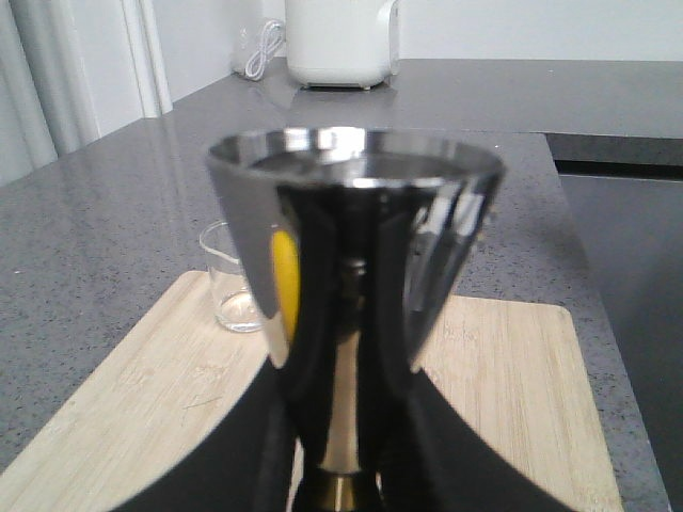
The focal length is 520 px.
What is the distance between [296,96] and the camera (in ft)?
3.213

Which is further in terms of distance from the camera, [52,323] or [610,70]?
[610,70]

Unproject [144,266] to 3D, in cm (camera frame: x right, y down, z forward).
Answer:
(-16.8, 2.7, 44.9)

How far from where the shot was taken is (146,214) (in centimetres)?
54.1

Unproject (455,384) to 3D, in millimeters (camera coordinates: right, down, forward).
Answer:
(62, 83, 291)

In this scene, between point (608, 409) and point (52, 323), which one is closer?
point (608, 409)

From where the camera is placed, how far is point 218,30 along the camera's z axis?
1088 millimetres

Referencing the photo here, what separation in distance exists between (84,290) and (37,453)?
7.10 inches

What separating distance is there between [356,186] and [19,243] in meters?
0.524

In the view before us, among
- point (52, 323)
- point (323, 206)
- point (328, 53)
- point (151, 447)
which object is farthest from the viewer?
point (328, 53)

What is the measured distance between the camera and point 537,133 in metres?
0.747

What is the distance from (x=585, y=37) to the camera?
1197 mm

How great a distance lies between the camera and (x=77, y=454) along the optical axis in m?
0.257

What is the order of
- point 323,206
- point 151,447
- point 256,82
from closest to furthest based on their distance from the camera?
point 323,206, point 151,447, point 256,82

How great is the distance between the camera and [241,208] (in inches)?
2.76

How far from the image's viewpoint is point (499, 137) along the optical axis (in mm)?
739

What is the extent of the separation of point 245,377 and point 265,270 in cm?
24.5

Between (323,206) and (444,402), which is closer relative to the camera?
(323,206)

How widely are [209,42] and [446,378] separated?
95.3 centimetres

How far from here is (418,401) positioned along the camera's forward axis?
0.277 feet

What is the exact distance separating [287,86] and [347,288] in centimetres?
103.5

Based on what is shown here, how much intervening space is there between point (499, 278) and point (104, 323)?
0.300m

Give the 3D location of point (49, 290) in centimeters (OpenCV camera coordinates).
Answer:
(-23.1, 4.4, 41.9)
